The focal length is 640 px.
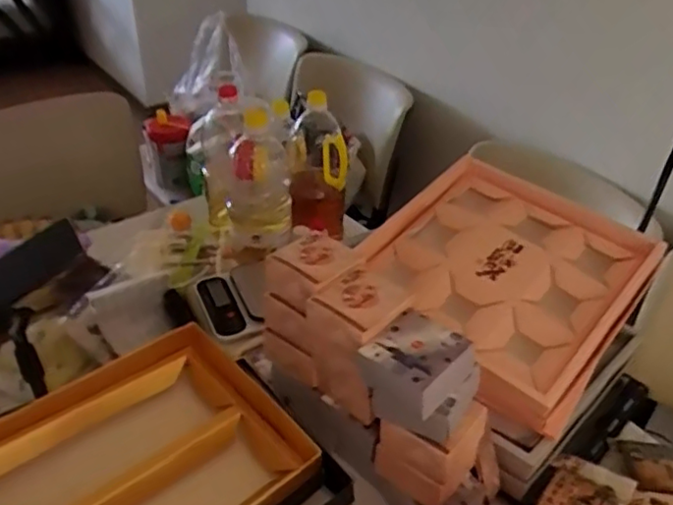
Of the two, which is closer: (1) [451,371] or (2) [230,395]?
(1) [451,371]

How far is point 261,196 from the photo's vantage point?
1025mm

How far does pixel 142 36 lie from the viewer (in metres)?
1.651

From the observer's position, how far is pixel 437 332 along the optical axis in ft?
2.162

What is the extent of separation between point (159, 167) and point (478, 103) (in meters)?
0.959

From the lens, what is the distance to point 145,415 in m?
0.677

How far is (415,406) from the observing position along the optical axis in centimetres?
62.3

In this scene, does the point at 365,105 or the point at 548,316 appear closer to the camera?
the point at 548,316

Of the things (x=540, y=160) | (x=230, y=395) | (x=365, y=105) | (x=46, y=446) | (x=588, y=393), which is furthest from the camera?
(x=365, y=105)

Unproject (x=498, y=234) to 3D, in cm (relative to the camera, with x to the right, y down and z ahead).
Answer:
(22.5, -2.5, 88.5)

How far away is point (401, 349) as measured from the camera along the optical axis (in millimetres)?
643

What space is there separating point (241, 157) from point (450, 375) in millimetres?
497

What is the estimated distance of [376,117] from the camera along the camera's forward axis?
140.5cm

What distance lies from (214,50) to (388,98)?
0.544m

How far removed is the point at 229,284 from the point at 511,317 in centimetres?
43.7

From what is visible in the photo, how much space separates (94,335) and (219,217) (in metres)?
0.312

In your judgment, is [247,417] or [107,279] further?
[107,279]

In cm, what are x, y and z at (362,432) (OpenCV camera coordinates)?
(3.0, 21.3, 75.4)

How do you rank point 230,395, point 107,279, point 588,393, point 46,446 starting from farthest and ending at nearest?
point 107,279 > point 588,393 > point 230,395 > point 46,446

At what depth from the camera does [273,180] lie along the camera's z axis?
1038mm

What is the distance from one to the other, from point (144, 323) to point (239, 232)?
0.686ft

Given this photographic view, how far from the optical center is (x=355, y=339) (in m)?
0.655

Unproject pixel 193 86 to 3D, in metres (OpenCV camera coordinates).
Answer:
(-0.381, -0.440, 1.695)
